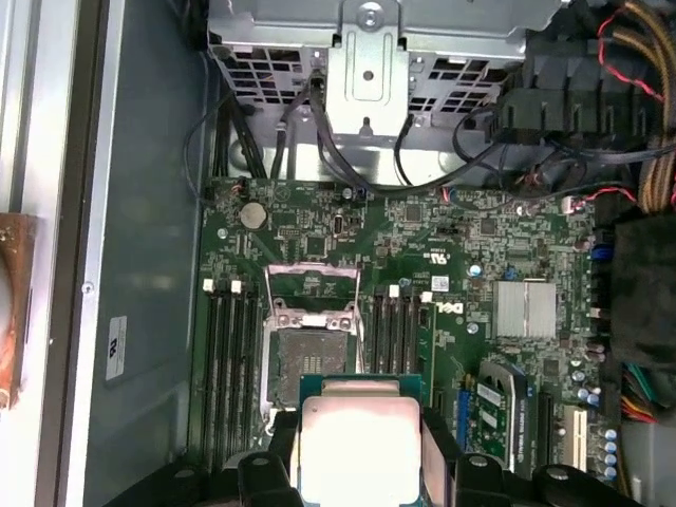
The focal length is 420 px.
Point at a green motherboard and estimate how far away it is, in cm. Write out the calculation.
Pixel: (458, 295)
Edges: (196, 322), (588, 331)
Size in the image = sqrt((588 - 196)**2 + (331 - 322)**2) = 392 px
Physical size ~ 29.9 cm
Distance from the camera = focal length * physical size / size in the image = 420 * 29.9 / 392 = 32.0 cm
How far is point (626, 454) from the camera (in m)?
0.307
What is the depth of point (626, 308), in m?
0.279
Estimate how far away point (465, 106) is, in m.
0.321
